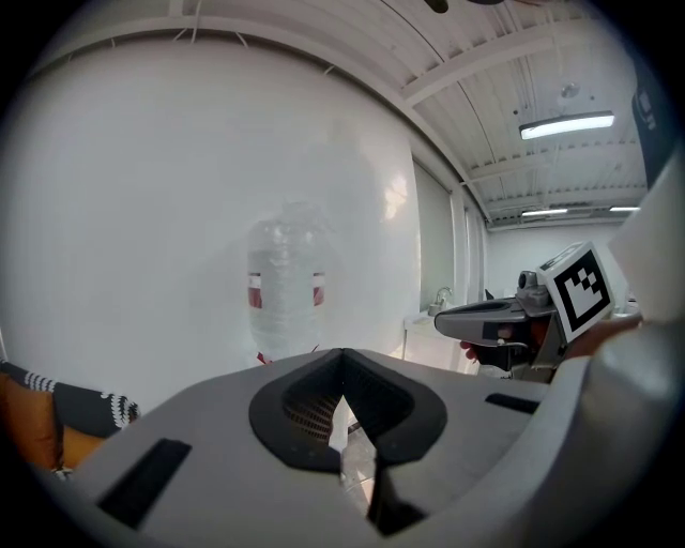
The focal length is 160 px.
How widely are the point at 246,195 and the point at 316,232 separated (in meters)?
0.37

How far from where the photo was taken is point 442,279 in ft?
6.27

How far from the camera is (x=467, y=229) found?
262.2cm

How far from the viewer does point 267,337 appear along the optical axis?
0.42 meters

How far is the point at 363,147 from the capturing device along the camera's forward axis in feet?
3.09

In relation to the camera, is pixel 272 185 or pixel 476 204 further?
pixel 476 204

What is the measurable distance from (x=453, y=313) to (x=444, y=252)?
226.1cm

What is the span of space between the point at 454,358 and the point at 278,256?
3.869 feet

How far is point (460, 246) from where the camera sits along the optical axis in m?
2.27

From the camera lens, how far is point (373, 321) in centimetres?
95.8

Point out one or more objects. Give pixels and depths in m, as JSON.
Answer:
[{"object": "bottle", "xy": [284, 295], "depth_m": 0.422}]

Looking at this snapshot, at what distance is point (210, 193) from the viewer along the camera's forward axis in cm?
48.9

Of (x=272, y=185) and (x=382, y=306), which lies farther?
(x=382, y=306)

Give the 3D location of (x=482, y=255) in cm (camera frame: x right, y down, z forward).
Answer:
(348.4, -40.7, 323.1)

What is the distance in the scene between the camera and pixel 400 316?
1.13 meters

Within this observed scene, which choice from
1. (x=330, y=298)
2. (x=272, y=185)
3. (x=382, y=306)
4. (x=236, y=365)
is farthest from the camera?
(x=382, y=306)

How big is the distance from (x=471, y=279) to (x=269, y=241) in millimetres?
3555

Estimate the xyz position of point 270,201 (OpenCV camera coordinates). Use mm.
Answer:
(-300, -299, 625)
